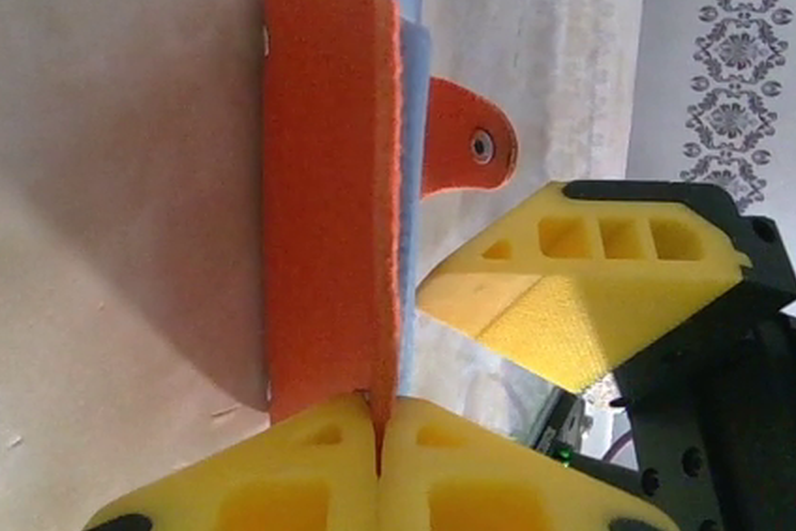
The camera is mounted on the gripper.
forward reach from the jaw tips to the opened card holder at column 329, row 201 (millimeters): 34
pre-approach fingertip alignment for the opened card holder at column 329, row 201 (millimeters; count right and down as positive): -8, -16
